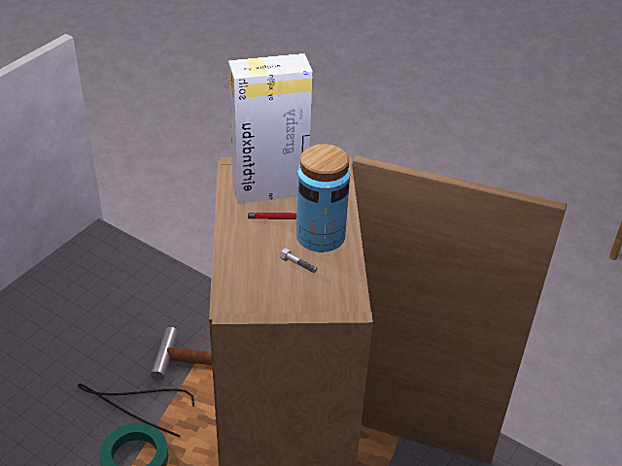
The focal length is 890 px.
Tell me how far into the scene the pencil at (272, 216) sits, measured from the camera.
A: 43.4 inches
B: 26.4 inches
A
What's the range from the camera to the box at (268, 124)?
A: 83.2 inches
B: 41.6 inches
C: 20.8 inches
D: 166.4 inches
B
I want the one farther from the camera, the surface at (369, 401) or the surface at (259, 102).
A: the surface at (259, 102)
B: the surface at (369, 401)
B
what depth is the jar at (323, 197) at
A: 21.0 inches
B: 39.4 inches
B
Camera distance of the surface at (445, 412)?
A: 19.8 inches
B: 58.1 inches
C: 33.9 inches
B
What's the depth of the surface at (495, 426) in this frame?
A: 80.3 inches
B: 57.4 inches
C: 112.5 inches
B
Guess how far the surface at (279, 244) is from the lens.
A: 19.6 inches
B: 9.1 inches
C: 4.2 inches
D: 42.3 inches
D
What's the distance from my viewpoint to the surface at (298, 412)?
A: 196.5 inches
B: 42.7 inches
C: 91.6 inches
B
